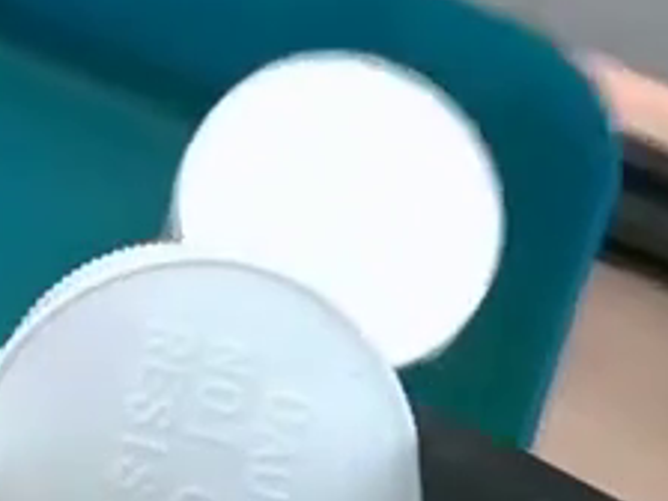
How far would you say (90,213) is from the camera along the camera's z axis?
18.9cm

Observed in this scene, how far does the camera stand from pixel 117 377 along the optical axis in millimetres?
86

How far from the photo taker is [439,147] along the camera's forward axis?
137 millimetres

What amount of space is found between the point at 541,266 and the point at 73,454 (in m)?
0.084

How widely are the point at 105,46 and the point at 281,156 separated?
0.238 ft

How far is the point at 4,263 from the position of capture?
181mm

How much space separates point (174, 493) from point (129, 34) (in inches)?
4.54

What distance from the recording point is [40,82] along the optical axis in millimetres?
192

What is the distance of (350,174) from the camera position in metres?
0.133

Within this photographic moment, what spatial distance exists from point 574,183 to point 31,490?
0.315ft

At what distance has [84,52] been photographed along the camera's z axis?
18.9 cm

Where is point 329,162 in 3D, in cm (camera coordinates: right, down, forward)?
(-0.1, -1.2, 13.2)

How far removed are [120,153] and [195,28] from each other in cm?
3.4

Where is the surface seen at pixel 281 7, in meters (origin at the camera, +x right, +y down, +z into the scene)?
(-0.009, -0.040, 0.161)

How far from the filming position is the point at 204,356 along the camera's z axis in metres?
0.088

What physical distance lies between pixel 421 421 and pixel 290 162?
0.145 feet

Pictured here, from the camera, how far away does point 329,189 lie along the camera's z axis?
0.131 metres

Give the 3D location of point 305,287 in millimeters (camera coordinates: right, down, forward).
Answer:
(-3, 3, 90)
